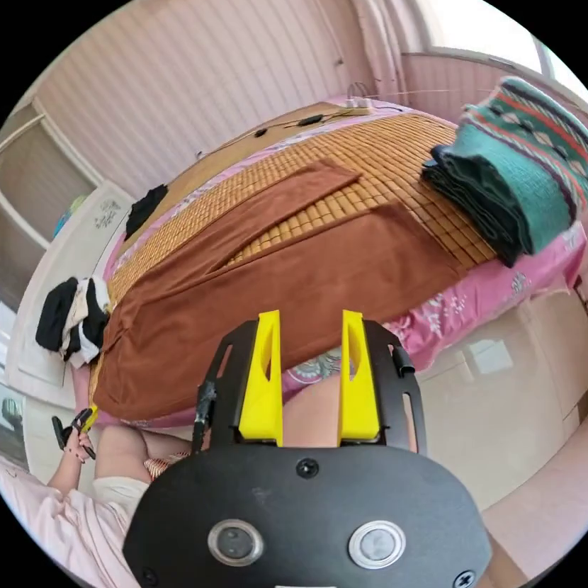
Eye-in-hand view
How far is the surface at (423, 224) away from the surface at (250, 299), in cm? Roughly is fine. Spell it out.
thirty-two centimetres

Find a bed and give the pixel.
(392, 156)

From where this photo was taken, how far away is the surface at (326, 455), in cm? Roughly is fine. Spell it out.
four centimetres

